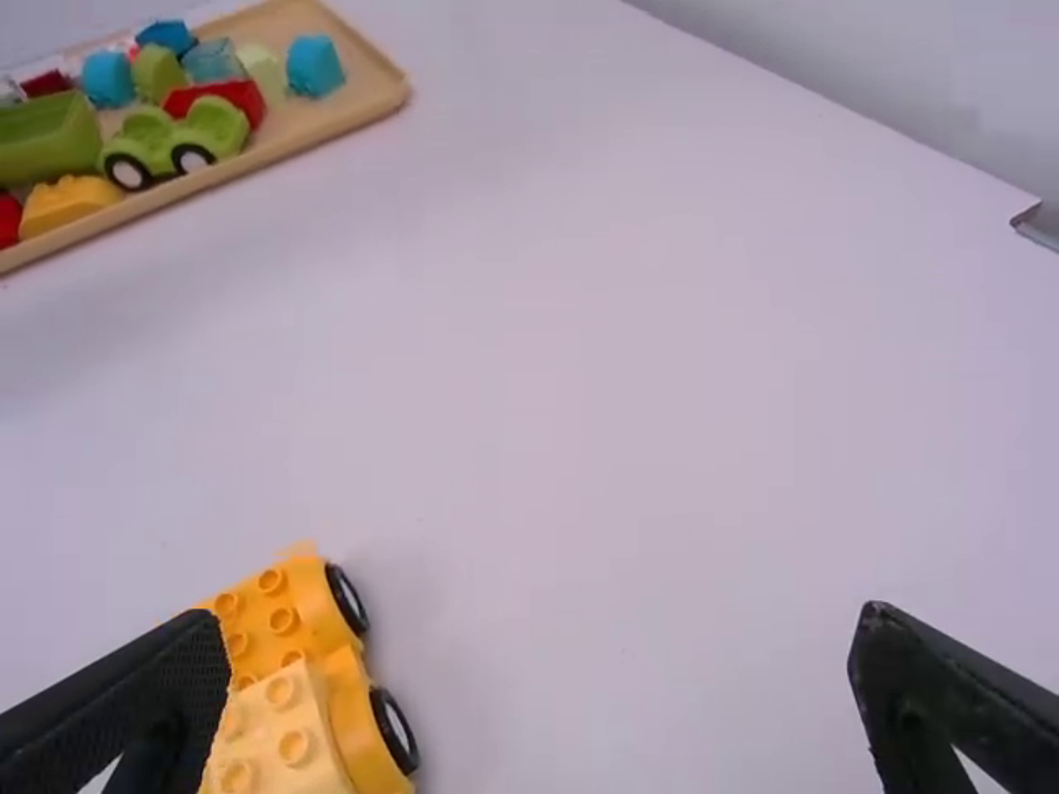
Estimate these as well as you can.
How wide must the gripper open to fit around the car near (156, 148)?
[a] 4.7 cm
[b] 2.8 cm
[a] 4.7 cm
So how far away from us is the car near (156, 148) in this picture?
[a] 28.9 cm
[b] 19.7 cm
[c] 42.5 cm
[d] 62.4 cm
[c] 42.5 cm
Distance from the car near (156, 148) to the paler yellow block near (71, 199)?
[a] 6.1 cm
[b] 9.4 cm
[a] 6.1 cm
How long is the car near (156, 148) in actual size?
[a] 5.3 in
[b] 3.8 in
[b] 3.8 in
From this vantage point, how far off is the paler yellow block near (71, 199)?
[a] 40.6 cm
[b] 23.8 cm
[a] 40.6 cm
